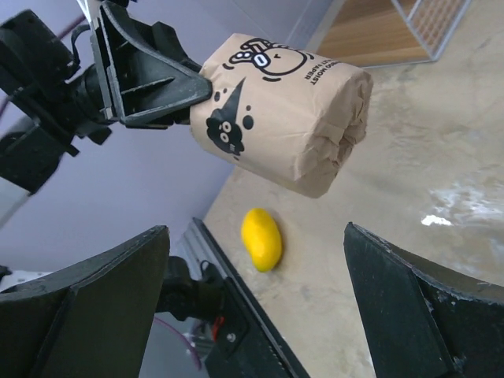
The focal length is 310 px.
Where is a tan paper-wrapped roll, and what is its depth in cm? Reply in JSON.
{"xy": [284, 116], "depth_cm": 19.9}
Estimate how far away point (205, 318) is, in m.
0.54
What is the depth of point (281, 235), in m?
0.53
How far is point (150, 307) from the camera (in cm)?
12.5
